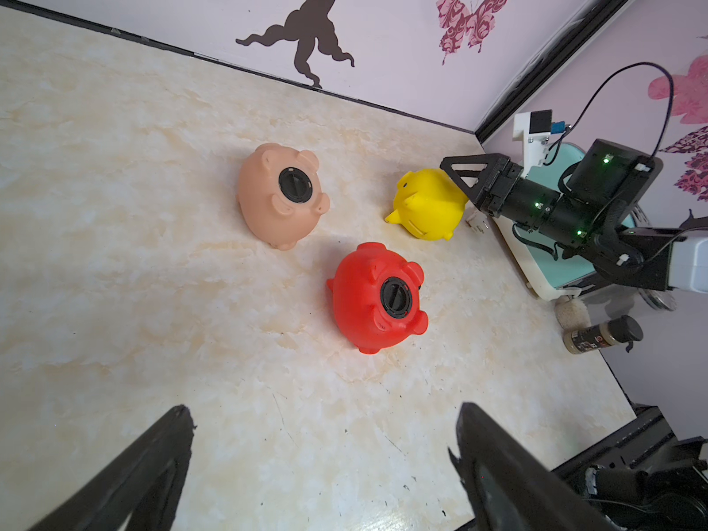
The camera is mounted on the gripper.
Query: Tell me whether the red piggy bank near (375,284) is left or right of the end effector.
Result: right
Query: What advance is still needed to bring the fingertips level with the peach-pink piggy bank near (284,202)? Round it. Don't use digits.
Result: twenty-six centimetres
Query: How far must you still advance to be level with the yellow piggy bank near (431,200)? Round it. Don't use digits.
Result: thirty-seven centimetres
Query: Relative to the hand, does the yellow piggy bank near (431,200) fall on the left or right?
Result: right
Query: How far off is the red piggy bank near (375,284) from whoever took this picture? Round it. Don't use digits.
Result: thirty-two centimetres
